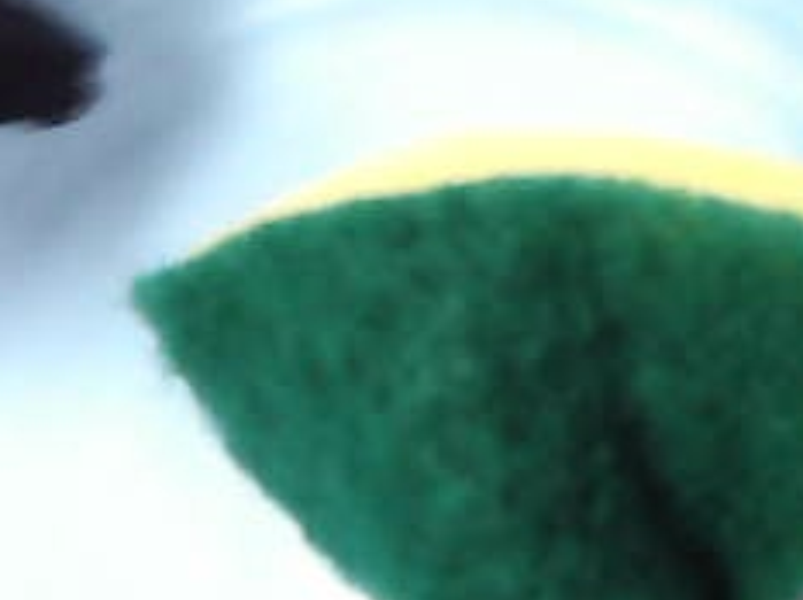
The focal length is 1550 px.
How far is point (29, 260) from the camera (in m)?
0.229
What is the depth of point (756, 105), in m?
0.226
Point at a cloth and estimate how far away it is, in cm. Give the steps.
Pixel: (560, 432)
Endpoints: (350, 581), (741, 202)
Span in pixels = sqrt((741 - 350)^2 + (581 - 202)^2) = 545 px
Real span ≈ 4.0 cm
Distance = focal length * real span / span in pixels = 1550 * 4.0 / 545 = 11.4 cm
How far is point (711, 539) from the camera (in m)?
0.116
